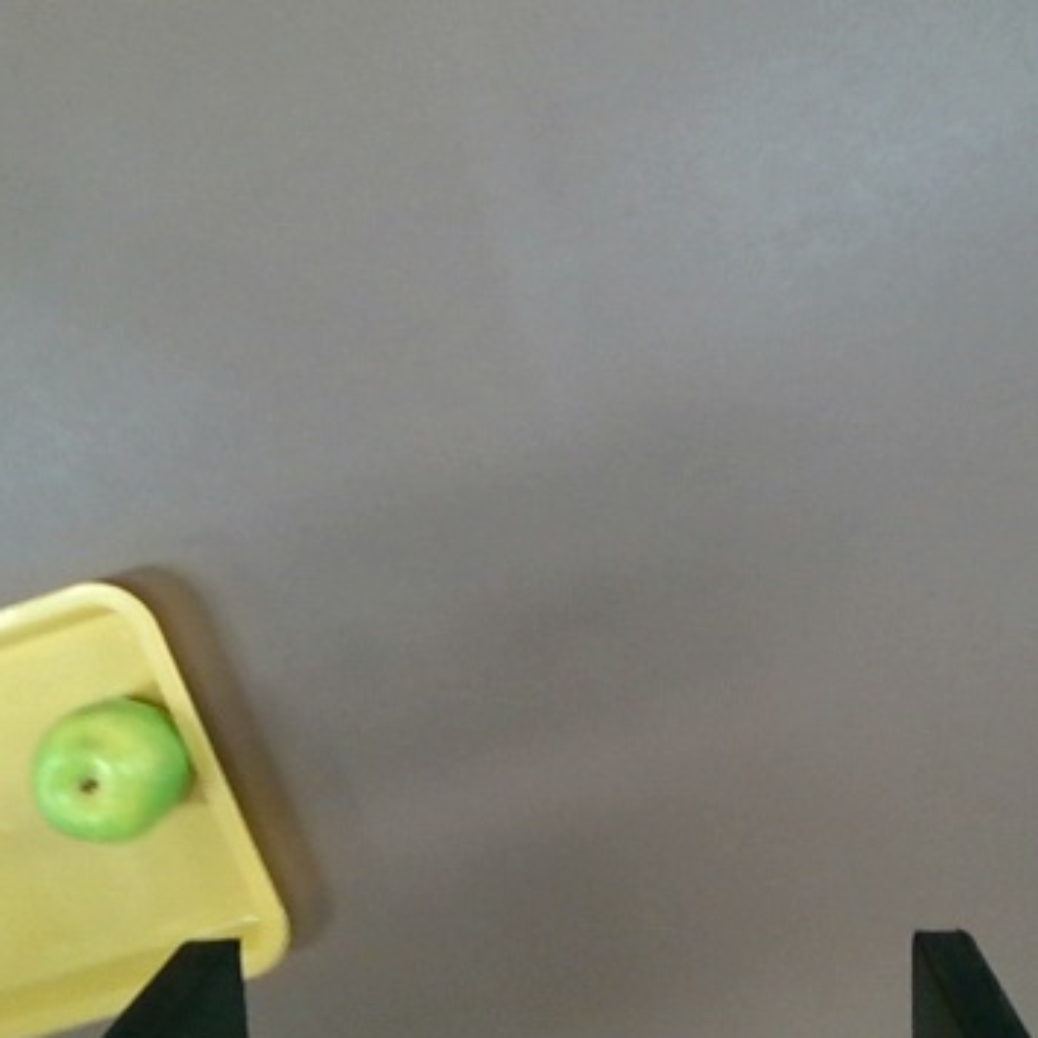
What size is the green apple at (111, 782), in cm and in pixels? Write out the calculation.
Physical span ≈ 7.7 cm
Endpoints: (111, 702), (111, 840)
Apparent span = 840 − 702 = 138 px
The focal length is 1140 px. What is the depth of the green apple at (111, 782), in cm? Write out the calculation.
Distance = focal length × physical span / apparent span = 1140 × 7.7 / 138 = 63.6 cm
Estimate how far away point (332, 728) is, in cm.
69.0
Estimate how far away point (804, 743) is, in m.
0.674
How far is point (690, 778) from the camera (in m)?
0.683
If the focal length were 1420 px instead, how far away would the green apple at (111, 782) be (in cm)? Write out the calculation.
Distance = focal length × physical span / apparent span = 1420 × 7.7 / 138 = 79.2 cm
